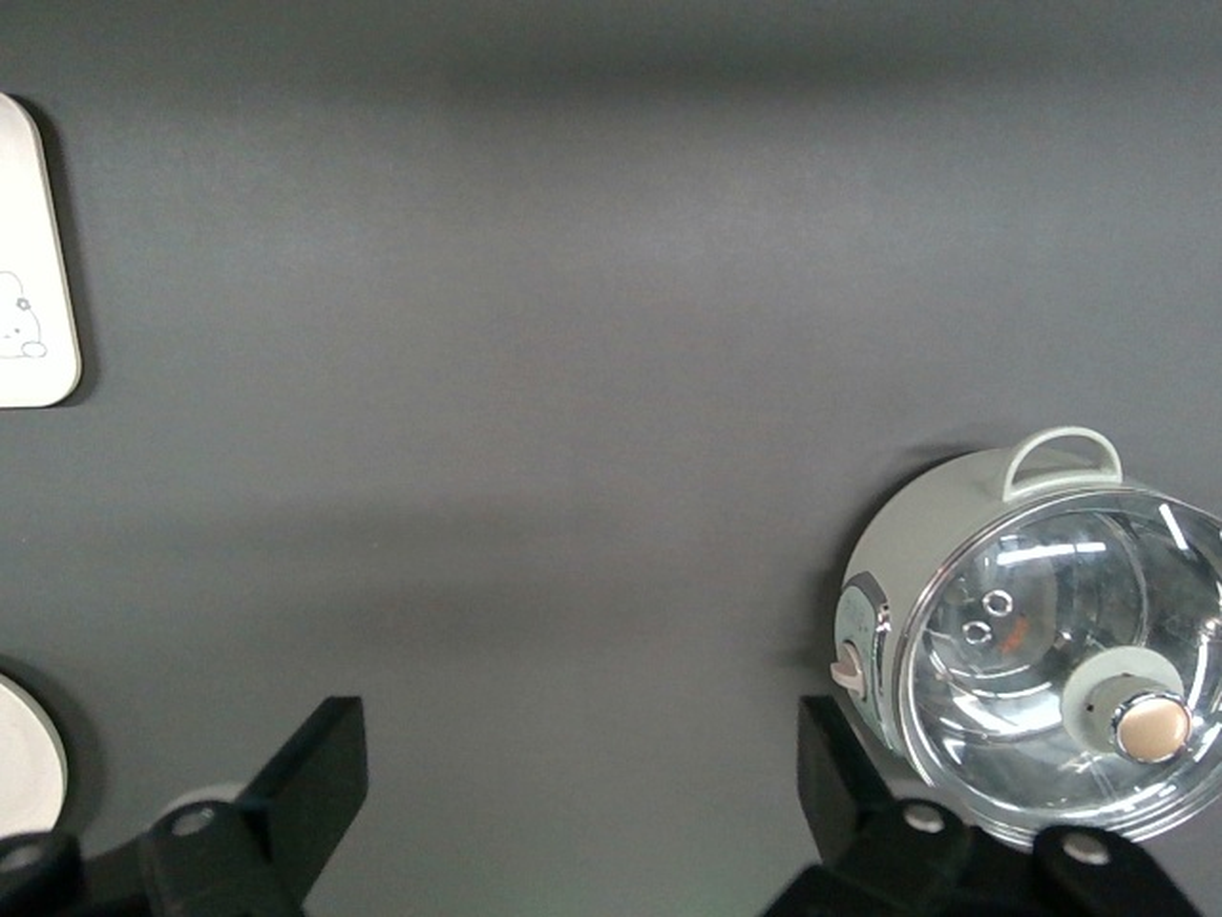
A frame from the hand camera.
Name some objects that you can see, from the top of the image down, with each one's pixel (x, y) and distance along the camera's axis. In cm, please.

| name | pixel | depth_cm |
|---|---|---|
| white rectangular board | [39, 348] | 54.4 |
| white electric cooking pot | [1035, 627] | 50.9 |

